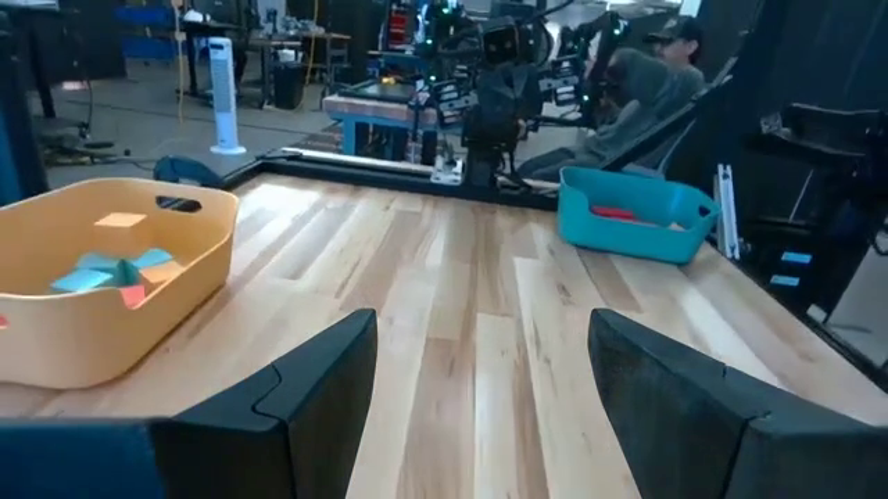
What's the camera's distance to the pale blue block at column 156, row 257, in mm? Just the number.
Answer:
384
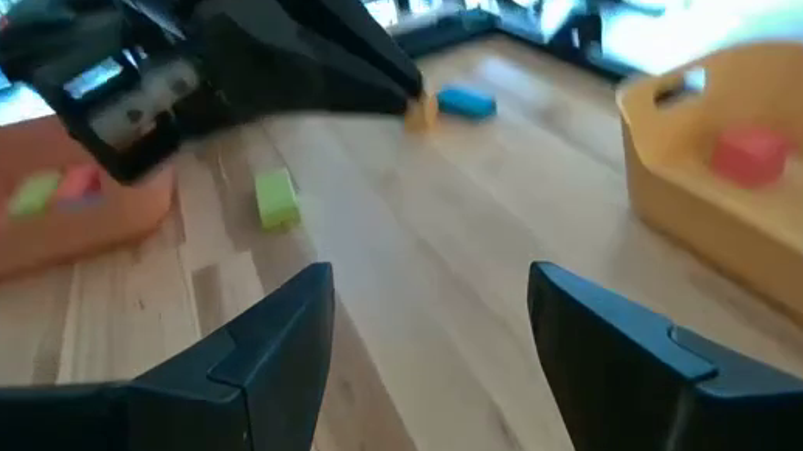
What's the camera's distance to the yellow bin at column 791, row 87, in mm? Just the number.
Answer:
327
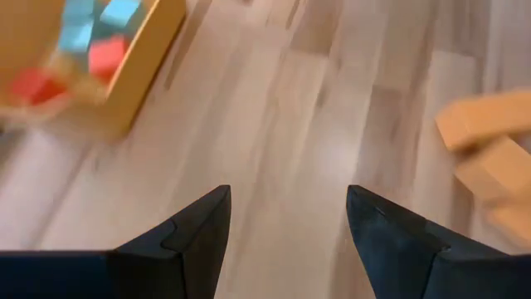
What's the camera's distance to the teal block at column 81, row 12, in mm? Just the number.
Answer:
242
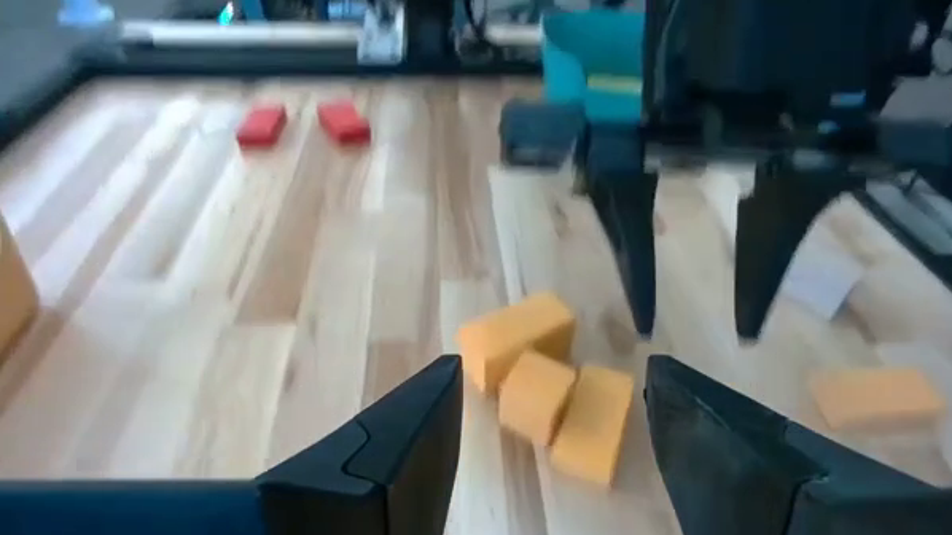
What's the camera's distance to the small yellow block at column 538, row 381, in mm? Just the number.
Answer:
252
